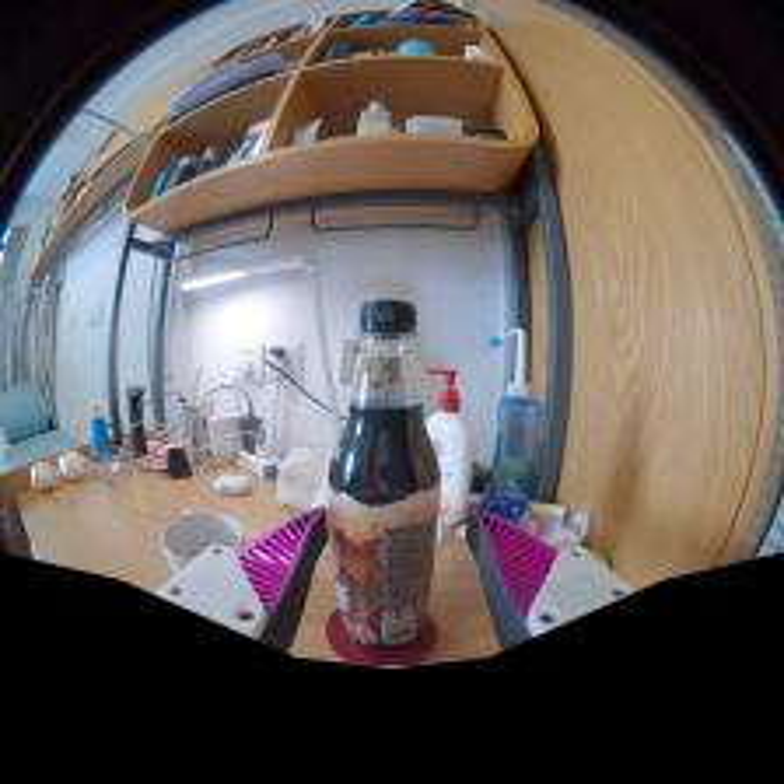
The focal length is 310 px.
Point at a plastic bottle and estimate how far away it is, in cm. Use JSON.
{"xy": [383, 498], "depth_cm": 12.7}
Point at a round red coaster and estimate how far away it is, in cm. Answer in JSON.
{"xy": [337, 642], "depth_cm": 17.1}
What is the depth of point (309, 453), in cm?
58.1
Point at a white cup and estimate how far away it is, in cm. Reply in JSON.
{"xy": [187, 533], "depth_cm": 21.1}
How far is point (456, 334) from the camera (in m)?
0.597
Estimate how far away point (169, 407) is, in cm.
67.3
